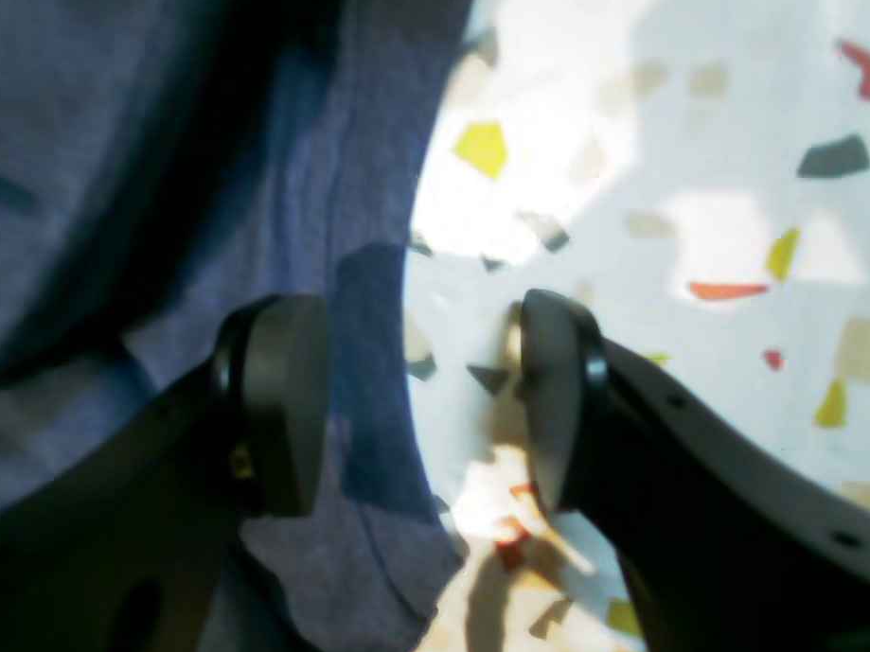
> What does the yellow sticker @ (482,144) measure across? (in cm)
The span of the yellow sticker @ (482,144) from edge to edge is 1 cm.
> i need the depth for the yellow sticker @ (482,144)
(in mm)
The distance between the lens and the yellow sticker @ (482,144) is 110 mm.
